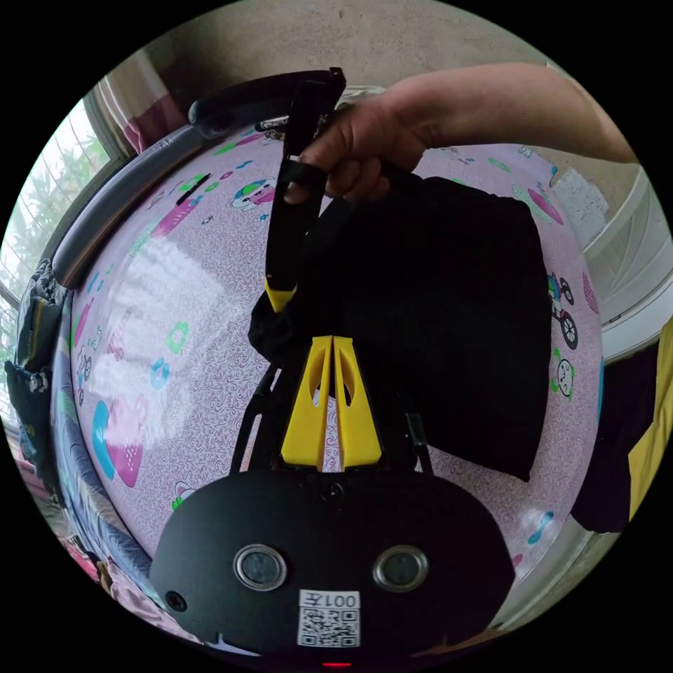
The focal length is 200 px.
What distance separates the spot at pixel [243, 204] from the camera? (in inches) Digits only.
11.4
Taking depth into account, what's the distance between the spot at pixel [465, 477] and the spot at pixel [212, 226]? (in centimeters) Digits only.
51.0
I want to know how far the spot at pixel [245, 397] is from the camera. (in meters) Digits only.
0.182
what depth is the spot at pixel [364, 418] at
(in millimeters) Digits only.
76
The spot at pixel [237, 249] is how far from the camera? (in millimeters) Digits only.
247
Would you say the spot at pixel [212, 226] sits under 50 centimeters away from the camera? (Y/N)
Y
